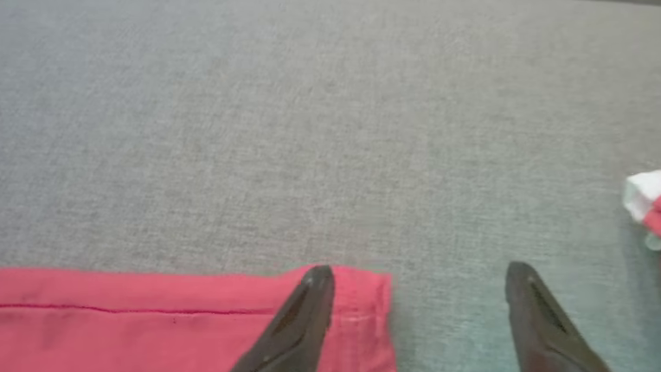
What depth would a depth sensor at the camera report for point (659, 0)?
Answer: 33.2 cm
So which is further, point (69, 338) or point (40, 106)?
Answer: Point (40, 106)
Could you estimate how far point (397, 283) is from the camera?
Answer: 14.1 cm
